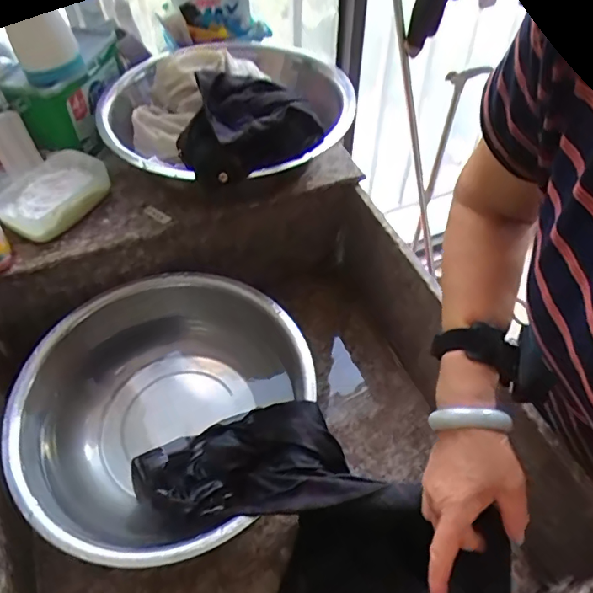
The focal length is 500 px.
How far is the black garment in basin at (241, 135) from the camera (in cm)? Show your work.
Edge pixels: (179, 136), (323, 135)
Physical size ~ 18.7 cm
Size in pixels = sqrt((323 - 179)**2 + (136 - 135)**2) = 144 px
Depth = focal length * physical size / size in pixels = 500 * 18.7 / 144 = 64.9 cm
